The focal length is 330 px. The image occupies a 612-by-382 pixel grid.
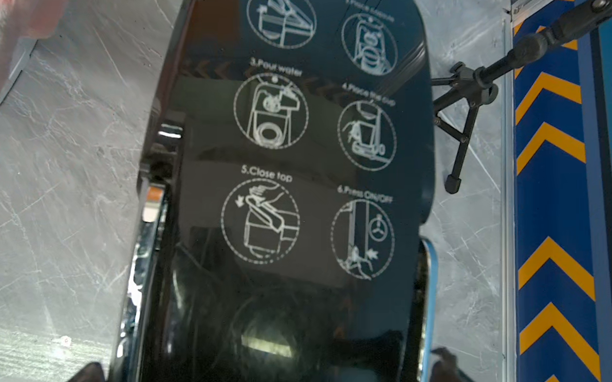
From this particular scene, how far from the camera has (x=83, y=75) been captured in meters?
0.30

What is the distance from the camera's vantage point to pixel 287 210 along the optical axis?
0.09 m

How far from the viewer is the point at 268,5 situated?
107 mm

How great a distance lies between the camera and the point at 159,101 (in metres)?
0.10

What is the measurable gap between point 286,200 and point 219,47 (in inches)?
1.93

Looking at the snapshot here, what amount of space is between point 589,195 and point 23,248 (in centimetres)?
63.6

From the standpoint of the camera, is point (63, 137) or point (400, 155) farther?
point (63, 137)

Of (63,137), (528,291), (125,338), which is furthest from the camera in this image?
(528,291)

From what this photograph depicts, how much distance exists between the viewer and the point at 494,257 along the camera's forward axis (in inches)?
17.95

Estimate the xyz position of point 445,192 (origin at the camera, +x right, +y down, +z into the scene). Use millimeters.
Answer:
(177, 2, 446)

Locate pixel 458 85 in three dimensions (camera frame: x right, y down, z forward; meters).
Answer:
(0.164, -0.107, 0.381)

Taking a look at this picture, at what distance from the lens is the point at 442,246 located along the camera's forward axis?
1.402 ft

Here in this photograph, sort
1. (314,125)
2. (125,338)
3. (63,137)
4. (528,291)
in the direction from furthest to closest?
(528,291) → (63,137) → (314,125) → (125,338)

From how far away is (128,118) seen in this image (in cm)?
30.8

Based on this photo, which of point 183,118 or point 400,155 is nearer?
point 183,118

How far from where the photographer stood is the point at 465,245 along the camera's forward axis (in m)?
0.44

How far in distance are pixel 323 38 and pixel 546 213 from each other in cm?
51.9

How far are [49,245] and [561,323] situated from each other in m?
0.58

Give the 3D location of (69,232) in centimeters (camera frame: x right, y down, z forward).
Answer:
(-21.2, 3.5, 27.0)

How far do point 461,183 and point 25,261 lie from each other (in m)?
0.47

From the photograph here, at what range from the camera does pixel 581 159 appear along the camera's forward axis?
1.579ft

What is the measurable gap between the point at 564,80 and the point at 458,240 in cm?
29.8
